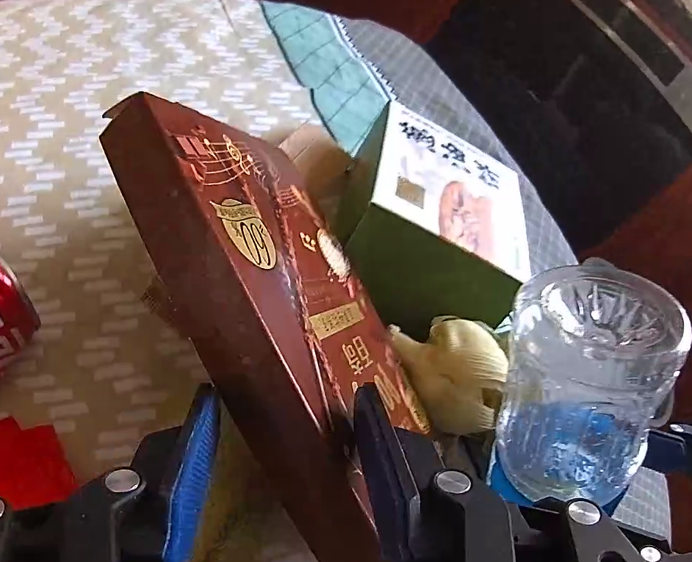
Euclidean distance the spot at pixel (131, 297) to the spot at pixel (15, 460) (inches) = 3.5
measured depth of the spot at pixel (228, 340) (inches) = 4.3
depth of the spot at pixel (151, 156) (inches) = 4.3
